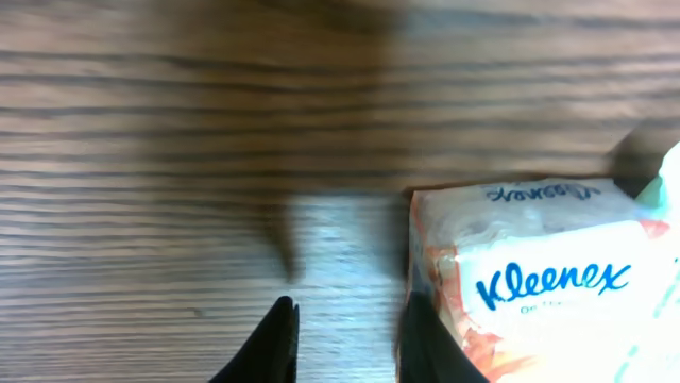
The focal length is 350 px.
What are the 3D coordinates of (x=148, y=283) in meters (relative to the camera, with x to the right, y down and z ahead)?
(-0.059, 0.028, 0.105)

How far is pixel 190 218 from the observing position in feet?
0.31

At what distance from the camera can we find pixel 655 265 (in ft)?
0.27

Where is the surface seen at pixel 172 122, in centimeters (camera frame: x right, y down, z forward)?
(-4.0, -1.7, 8.1)

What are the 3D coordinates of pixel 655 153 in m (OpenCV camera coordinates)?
(0.079, -0.010, 0.086)

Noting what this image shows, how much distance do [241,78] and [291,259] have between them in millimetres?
51

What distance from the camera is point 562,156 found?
0.09 metres

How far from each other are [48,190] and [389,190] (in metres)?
0.09

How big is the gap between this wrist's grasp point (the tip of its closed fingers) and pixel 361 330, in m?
0.02

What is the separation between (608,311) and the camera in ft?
0.28

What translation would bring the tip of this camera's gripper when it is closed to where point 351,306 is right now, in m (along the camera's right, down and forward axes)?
(0.004, 0.003, 0.014)

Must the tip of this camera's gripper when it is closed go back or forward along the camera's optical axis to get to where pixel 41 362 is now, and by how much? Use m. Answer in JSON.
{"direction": "forward", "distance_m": 0.026}

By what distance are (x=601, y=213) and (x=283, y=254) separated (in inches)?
3.19

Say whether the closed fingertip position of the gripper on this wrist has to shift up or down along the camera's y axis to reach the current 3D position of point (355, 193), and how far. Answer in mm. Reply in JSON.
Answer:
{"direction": "up", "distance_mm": 34}

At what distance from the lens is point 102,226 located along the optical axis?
95 mm

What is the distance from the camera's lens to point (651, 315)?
91mm

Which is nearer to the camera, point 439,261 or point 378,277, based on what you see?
point 439,261

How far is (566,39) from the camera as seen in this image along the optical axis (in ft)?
0.24

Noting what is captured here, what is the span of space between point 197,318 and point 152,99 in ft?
0.23

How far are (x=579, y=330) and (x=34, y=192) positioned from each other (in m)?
0.14

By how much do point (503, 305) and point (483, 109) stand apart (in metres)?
0.04

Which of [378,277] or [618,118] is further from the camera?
[378,277]

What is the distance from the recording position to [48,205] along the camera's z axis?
9.2 cm

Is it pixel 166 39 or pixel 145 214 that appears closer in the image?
pixel 166 39

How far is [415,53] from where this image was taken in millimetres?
75
